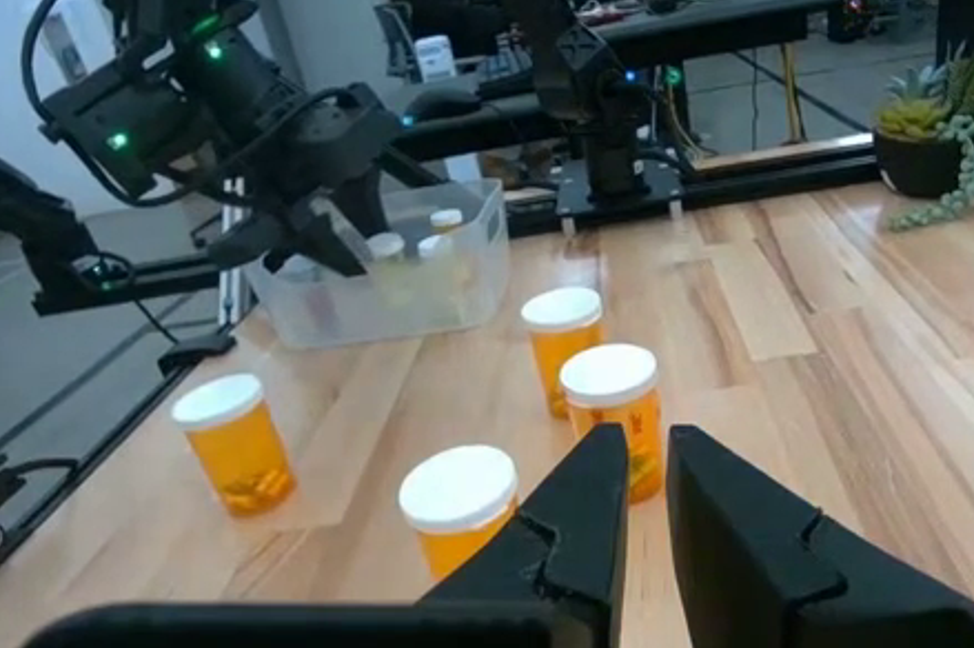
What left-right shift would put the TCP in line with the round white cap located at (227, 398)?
20.2 cm to the left
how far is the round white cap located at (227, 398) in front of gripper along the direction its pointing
around 24.6 cm
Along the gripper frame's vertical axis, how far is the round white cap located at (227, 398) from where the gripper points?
11.2 cm down
